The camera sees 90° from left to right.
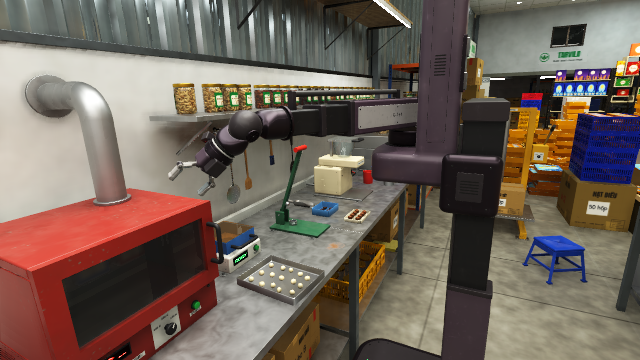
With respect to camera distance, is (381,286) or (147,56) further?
(381,286)

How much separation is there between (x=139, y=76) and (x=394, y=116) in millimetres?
988

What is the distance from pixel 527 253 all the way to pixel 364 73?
2422mm

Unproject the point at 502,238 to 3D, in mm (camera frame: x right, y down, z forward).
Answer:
(1884, 604, 3338)

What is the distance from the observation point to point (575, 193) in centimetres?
350.2

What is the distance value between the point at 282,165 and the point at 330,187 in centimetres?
36.6

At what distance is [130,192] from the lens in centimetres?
107.8

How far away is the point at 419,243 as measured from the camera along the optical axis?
10.753 ft

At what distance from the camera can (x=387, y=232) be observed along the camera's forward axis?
284.1 cm

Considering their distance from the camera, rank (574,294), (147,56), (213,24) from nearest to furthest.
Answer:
(147,56)
(213,24)
(574,294)

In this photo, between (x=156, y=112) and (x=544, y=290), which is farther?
(x=544, y=290)

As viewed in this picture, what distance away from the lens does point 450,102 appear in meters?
0.856

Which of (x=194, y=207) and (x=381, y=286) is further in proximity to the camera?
(x=381, y=286)

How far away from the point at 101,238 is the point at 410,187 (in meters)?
3.699

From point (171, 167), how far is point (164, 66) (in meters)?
0.424

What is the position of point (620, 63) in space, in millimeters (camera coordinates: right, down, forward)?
(6841, -2652, 7361)

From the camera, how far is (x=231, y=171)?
1677 millimetres

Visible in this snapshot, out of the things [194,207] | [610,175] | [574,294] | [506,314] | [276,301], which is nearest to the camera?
[194,207]

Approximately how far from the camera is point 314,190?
2208 millimetres

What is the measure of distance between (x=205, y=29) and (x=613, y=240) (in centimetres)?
408.6

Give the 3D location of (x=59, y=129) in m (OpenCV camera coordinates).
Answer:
(-0.834, -0.162, 1.035)

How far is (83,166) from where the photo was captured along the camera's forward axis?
1107 millimetres

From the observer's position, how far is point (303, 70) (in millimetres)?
2324
